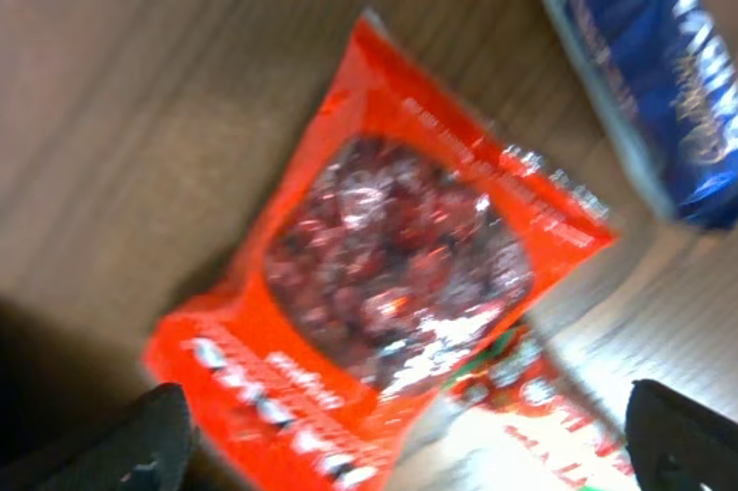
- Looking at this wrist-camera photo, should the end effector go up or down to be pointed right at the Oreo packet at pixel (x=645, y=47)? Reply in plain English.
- Up in the wrist-cam view.
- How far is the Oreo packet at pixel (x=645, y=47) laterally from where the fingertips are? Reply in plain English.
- It's 6.9 cm right.
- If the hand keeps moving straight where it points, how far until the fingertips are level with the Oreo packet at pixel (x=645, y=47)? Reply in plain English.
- 7.0 cm more.
